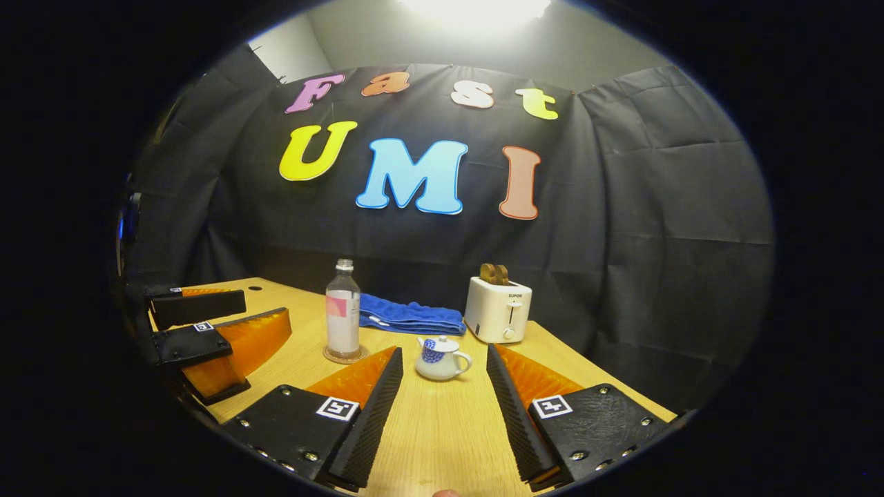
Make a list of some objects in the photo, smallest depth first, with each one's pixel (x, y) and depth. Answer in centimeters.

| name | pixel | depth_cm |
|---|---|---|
| white teapot | [437, 359] | 32.0 |
| clear bottle | [342, 293] | 32.5 |
| white toaster | [494, 313] | 49.3 |
| blue towel | [375, 312] | 55.8 |
| yellow letter U | [291, 167] | 62.3 |
| blue letter M | [437, 169] | 70.1 |
| brown letter I | [519, 204] | 73.8 |

